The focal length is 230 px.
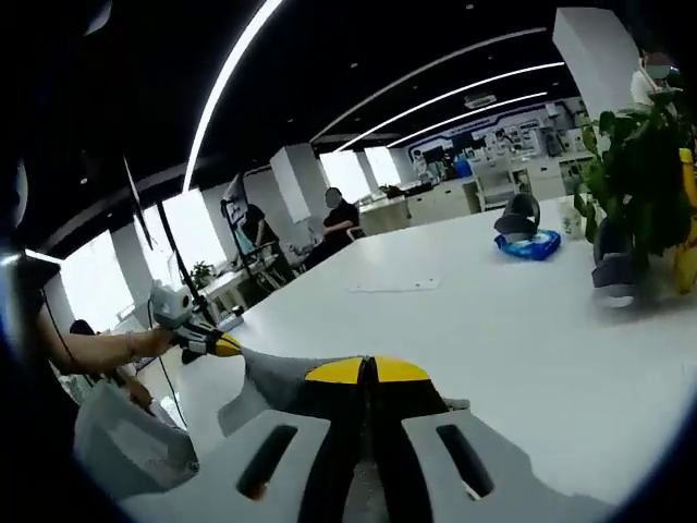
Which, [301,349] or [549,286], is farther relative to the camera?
[301,349]

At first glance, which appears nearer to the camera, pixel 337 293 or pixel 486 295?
pixel 486 295

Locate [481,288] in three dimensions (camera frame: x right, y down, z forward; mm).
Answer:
(241, 70, 413)

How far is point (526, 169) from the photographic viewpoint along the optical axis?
188.7 centimetres

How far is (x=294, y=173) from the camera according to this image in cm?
426.8

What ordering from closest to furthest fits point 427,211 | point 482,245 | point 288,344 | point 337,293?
1. point 288,344
2. point 482,245
3. point 337,293
4. point 427,211

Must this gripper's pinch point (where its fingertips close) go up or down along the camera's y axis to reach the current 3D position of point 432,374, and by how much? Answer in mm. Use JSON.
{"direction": "down", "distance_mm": 108}

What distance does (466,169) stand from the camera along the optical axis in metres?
3.014

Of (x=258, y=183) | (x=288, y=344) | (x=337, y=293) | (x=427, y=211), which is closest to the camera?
(x=288, y=344)

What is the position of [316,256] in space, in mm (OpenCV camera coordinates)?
(-499, 36, 2515)

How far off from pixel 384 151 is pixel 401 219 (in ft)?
10.183

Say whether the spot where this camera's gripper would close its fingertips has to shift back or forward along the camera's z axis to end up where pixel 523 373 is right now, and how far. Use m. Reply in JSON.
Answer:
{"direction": "forward", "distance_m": 0.069}

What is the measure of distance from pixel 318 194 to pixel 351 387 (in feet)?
15.611

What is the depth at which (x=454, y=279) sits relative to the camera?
19.41 inches

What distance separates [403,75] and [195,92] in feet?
10.626

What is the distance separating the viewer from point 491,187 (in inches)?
89.17

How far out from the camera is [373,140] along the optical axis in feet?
17.611

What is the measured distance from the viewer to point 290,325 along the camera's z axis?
59.4cm

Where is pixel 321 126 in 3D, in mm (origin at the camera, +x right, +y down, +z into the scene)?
(-835, -2659, 4279)

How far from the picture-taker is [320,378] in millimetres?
84

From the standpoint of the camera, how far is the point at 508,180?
210.6 centimetres

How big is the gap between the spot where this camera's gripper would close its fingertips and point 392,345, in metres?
0.263

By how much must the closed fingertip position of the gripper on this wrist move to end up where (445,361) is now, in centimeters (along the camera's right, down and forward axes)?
(10.7, 9.7, 15.6)

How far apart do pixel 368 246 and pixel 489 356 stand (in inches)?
35.40

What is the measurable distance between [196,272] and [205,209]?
1.961 meters

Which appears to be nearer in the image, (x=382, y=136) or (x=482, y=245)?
(x=482, y=245)

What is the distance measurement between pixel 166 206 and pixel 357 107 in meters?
4.271
